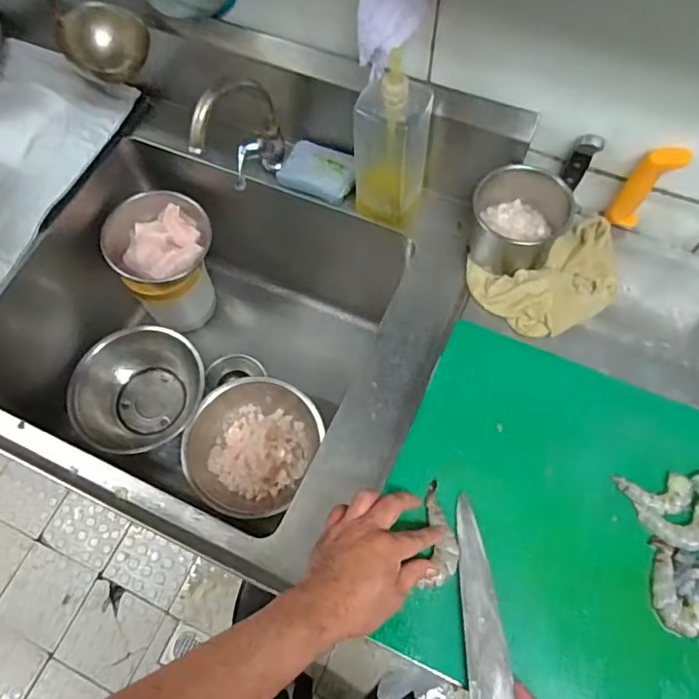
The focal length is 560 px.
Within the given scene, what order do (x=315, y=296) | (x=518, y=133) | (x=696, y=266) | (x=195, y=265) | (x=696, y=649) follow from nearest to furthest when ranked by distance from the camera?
1. (x=696, y=649)
2. (x=518, y=133)
3. (x=696, y=266)
4. (x=195, y=265)
5. (x=315, y=296)

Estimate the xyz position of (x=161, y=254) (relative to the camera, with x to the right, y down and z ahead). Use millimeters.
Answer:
(-318, -161, 948)

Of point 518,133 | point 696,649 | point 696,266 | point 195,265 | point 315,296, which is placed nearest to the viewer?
point 696,649

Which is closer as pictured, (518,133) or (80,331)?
(518,133)

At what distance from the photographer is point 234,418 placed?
101.2 cm

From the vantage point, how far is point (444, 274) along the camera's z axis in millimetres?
833

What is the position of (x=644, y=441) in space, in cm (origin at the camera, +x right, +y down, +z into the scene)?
(33.8, 10.6, 64.1)

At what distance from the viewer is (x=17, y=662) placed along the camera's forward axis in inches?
57.96

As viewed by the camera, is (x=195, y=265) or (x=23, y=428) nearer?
(x=23, y=428)

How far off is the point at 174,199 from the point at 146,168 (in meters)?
0.071

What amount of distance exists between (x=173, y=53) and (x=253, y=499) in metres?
0.762

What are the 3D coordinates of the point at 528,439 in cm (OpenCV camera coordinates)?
(20.6, 10.5, 64.3)

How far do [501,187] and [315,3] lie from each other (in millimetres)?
343

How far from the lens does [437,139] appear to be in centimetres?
82.3

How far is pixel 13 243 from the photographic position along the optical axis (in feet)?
2.760

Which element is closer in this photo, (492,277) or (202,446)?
(492,277)

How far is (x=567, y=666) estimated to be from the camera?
21.59 inches

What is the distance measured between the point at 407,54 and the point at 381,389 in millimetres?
420

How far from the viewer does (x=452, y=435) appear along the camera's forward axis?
64.8cm

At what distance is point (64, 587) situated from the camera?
153.2cm

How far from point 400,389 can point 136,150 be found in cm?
62.3

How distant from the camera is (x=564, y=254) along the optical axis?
0.775m

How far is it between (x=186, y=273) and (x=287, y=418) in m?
0.311
